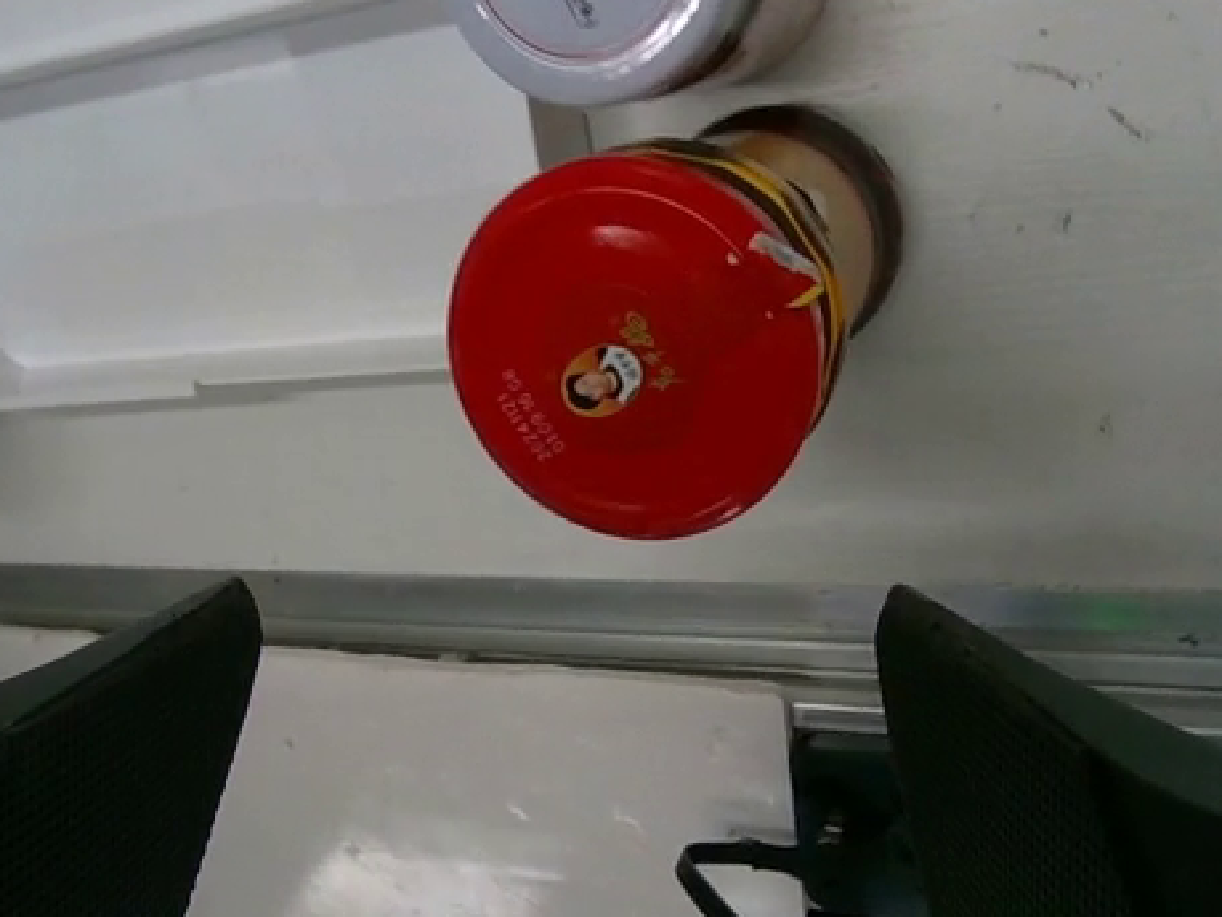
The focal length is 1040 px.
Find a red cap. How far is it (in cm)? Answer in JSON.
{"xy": [641, 368], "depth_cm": 17.0}
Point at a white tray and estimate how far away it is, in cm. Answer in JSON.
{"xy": [150, 128], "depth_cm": 34.6}
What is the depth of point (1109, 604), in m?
0.302
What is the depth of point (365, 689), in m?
0.413
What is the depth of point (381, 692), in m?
0.411
